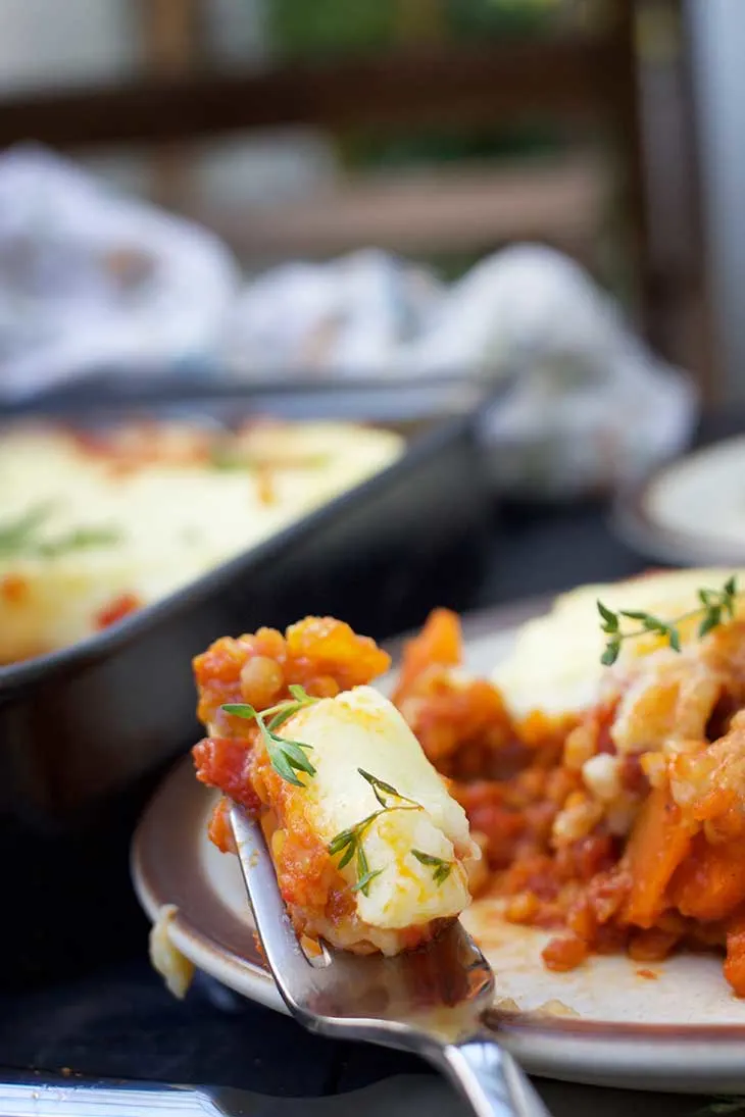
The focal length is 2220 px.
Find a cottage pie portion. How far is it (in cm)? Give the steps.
Position in the image: (334, 788)
Opposite edges: (244, 637), (421, 942)
Span in pixels = √((421 − 244)² + (942 − 637)²) = 353 px
True span ≈ 5.6 cm
Distance from the camera = focal length × true span ÷ span in pixels = 2220 × 5.6 ÷ 353 = 35.2 cm
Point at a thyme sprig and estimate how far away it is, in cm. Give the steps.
Position in the image: (361, 827)
Opposite edges: (357, 768), (436, 883)
Span in pixels = √((436 − 357)² + (883 − 768)²) = 140 px
True span ≈ 2.1 cm
Distance from the camera = focal length × true span ÷ span in pixels = 2220 × 2.1 ÷ 140 = 33.3 cm
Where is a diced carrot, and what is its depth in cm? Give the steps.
Position in the image: (653, 856)
Opposite edges: (639, 926), (666, 789)
Span in pixels = √((666 − 639)² + (926 − 789)²) = 140 px
True span ≈ 2.4 cm
Distance from the camera = focal length × true span ÷ span in pixels = 2220 × 2.4 ÷ 140 = 38.1 cm
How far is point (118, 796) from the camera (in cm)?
44.7
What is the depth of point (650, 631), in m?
0.412
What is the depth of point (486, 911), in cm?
40.8
